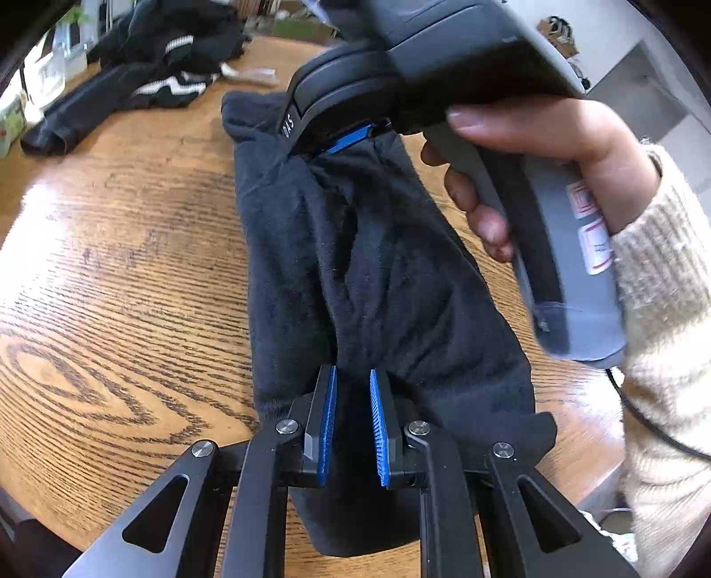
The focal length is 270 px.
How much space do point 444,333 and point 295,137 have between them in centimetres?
12.1

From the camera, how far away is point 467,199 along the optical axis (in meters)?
0.11

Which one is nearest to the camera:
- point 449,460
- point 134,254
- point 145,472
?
point 449,460

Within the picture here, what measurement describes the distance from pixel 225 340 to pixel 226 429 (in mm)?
51

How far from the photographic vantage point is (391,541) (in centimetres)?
11.2

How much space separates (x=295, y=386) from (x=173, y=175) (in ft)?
0.62

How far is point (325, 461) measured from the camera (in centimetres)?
7.1

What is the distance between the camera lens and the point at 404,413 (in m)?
0.09

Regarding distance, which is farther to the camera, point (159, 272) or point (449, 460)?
point (159, 272)

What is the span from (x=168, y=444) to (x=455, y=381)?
0.17 m

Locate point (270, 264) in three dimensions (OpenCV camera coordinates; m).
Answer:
(-0.044, -0.022, 0.141)

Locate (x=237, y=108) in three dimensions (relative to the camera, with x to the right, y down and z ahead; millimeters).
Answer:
(-96, -163, 169)

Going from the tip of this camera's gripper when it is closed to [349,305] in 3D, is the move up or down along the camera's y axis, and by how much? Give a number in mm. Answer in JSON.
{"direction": "up", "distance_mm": 35}

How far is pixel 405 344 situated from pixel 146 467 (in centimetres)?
16.4

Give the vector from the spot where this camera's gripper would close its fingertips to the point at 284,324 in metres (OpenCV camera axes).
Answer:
(-0.034, -0.025, 0.003)

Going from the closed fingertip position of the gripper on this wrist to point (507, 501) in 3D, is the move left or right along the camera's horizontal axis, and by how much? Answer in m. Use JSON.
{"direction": "right", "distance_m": 0.038}

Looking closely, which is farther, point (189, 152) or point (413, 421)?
point (189, 152)

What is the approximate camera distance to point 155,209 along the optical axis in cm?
15.3

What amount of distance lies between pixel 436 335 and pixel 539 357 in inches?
6.77

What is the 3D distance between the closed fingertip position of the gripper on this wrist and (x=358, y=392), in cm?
1.0

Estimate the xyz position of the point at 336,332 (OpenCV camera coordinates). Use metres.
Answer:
(-0.008, 0.013, 0.138)

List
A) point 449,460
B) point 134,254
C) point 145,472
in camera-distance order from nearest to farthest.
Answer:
point 449,460 → point 145,472 → point 134,254

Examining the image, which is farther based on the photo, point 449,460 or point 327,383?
point 327,383

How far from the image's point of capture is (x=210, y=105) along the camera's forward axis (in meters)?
0.21

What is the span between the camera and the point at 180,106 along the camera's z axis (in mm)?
195

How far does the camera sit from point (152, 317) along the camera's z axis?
0.13m

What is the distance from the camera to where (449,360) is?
14.3cm
